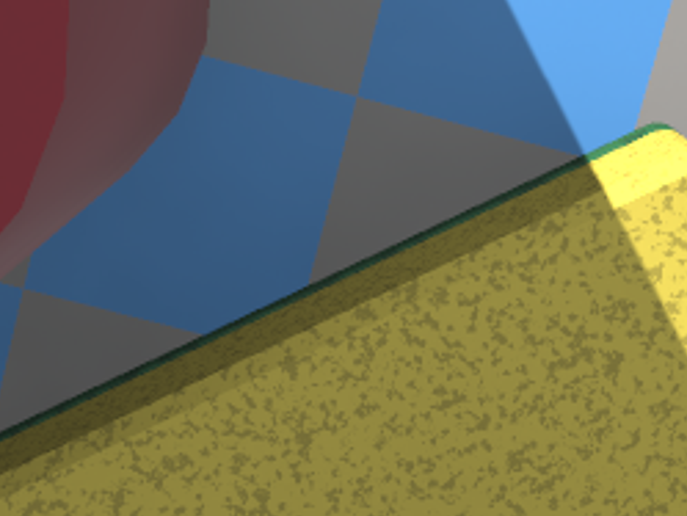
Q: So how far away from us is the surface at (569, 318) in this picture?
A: 6.1 in
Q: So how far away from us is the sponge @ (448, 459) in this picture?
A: 6.3 in
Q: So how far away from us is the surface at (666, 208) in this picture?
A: 6.0 in
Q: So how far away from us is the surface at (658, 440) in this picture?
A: 6.2 in
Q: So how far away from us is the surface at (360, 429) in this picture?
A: 6.3 in
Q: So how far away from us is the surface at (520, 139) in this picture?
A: 7.1 in
